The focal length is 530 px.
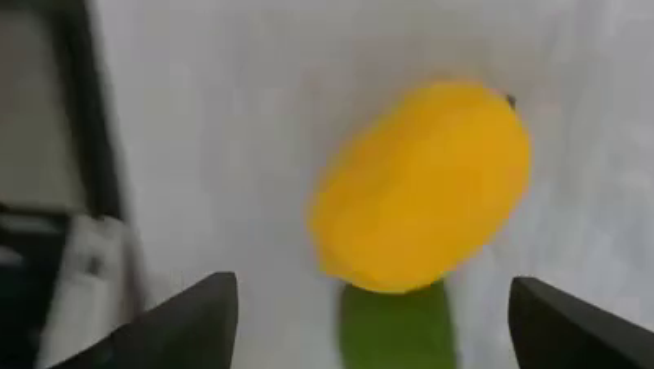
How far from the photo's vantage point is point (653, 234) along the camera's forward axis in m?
0.182

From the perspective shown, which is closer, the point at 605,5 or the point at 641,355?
the point at 641,355

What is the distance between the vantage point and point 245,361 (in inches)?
9.00

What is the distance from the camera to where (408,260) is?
141 mm

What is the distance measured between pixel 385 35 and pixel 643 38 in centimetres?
7.6

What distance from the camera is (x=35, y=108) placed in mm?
189

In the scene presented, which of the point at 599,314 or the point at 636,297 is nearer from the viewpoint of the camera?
the point at 599,314

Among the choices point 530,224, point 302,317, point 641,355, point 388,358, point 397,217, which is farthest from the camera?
point 302,317

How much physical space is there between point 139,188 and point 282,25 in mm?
82

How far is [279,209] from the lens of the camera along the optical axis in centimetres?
19.5

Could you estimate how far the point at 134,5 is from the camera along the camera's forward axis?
0.170m

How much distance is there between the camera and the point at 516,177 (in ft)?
0.448

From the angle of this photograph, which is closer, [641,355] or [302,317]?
[641,355]

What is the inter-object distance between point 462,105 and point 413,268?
0.147 feet

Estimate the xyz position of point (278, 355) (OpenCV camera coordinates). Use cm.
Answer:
(-2.1, 7.3, 22.5)

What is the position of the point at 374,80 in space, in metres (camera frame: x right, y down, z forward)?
(0.015, -0.033, 0.171)

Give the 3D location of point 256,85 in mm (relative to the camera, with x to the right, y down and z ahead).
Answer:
(-23, -33, 176)

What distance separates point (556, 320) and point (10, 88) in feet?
0.623

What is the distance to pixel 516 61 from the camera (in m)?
0.164

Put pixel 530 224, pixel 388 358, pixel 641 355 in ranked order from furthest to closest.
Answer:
pixel 530 224, pixel 388 358, pixel 641 355

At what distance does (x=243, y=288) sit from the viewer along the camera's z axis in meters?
0.212

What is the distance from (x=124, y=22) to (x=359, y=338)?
12.7 centimetres
